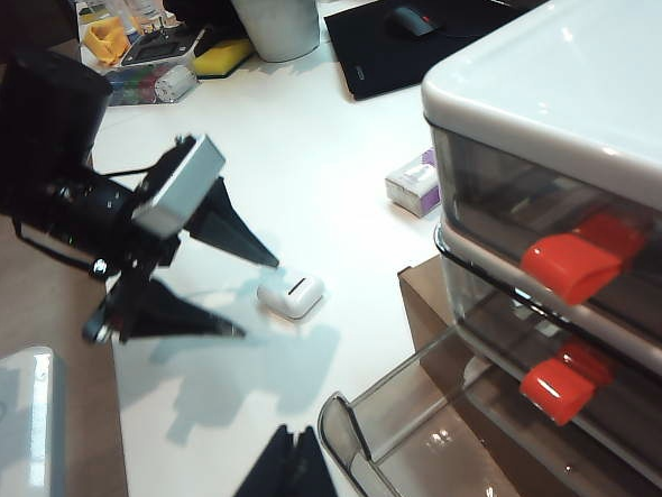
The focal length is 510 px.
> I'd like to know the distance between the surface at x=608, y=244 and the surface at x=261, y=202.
50.2 cm
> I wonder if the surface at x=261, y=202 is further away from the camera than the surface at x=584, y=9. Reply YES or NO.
YES
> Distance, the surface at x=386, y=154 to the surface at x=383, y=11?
46.3 cm
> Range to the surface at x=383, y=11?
93.9 cm
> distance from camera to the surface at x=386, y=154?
60.7 cm
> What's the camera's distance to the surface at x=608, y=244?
11.9 cm
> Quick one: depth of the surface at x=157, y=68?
96.2 cm
